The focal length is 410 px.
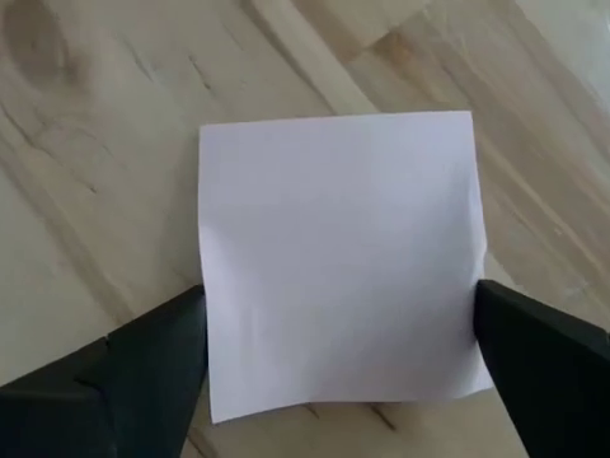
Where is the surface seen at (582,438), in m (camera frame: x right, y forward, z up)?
(0.047, 0.068, -0.035)

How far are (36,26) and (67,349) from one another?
0.09 m

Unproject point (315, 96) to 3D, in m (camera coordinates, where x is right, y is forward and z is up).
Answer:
(0.003, 0.117, 0.038)

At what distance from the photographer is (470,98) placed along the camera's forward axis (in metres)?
0.12

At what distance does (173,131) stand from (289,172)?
3.4cm

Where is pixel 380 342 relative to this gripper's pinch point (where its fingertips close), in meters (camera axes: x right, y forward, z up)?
(0.009, 0.001, -0.011)

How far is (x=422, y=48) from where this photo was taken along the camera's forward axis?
0.12 metres

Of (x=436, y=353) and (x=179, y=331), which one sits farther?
(x=436, y=353)

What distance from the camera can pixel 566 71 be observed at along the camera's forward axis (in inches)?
4.66

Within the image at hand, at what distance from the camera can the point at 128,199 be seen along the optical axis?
4.45 inches

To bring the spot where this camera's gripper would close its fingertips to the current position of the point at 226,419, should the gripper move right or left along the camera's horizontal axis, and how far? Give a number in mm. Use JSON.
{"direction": "left", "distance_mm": 31}

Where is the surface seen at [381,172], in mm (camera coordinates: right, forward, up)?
(21, 112, 15)

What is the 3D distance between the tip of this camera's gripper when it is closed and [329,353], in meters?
0.01

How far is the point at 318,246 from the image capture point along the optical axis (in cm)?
11.0

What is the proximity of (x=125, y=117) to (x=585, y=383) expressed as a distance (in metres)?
0.12

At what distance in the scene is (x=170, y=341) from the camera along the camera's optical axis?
7.9 centimetres

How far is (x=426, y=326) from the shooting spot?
0.11 meters

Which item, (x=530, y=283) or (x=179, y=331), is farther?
(x=530, y=283)

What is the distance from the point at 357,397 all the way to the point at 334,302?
2.5cm

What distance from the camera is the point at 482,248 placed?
111 millimetres

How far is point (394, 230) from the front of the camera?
111 millimetres

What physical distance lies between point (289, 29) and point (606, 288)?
115 mm

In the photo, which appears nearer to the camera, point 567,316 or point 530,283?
point 567,316

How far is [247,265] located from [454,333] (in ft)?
0.19

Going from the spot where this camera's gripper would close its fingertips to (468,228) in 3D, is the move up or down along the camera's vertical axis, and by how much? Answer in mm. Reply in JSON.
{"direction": "up", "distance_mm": 19}
